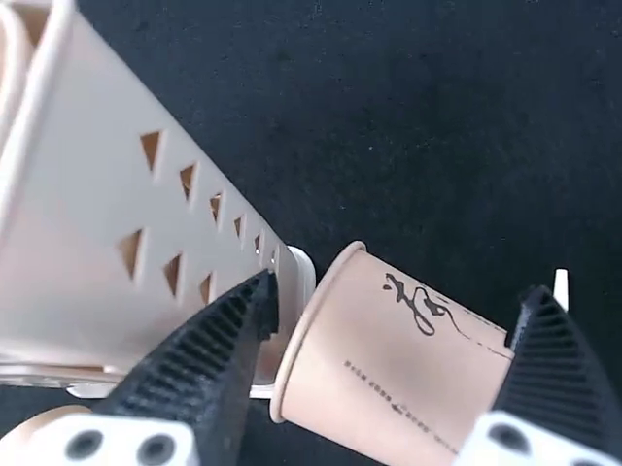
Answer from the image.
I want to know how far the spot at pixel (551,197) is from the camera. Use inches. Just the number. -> 7.6
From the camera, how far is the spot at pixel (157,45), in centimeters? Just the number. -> 30.6
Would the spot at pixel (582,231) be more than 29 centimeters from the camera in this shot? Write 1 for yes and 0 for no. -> 0
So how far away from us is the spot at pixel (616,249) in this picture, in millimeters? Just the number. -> 180
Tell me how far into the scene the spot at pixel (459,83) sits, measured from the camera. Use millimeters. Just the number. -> 222
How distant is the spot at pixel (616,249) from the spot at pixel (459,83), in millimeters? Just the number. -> 104
